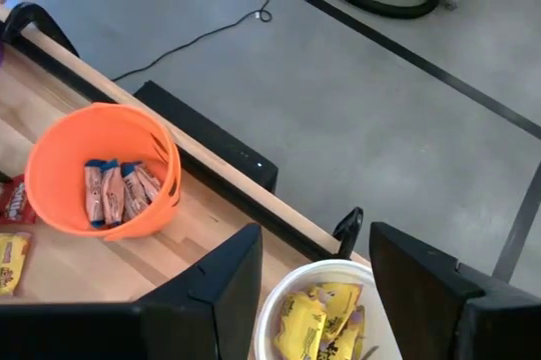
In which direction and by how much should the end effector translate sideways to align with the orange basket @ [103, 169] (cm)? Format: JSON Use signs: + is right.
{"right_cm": -24.5}
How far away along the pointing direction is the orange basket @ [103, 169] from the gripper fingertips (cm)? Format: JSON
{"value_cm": 28.8}
